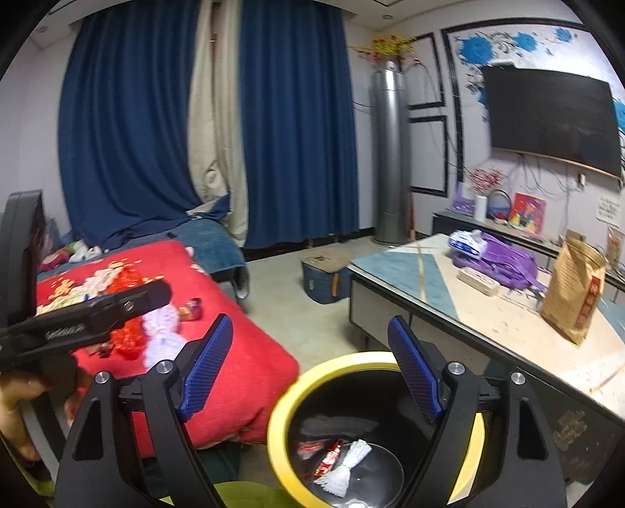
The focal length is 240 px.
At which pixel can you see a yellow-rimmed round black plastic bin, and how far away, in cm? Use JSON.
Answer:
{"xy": [281, 414], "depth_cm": 25.0}

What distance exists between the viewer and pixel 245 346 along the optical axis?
0.290 meters

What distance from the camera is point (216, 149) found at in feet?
5.135

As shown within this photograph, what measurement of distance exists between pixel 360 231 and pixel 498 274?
1909mm

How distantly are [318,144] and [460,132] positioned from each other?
4.380 ft

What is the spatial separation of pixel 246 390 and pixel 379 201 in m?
2.296

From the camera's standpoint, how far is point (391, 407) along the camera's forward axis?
1.136 ft

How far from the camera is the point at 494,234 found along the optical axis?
50.32 inches

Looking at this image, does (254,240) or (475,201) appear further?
(254,240)

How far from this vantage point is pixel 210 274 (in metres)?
1.045

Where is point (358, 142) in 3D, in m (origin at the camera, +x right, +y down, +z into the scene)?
(0.484, -1.158, 2.195)

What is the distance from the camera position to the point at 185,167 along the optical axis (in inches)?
60.72

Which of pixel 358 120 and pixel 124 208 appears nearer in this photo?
pixel 124 208

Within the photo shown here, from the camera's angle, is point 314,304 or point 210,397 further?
point 314,304

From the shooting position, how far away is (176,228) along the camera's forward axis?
140.5 cm

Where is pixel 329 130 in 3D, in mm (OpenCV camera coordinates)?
(169, -1170, 2000)

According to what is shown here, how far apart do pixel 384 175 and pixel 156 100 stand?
6.946 ft

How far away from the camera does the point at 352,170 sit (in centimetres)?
217.2
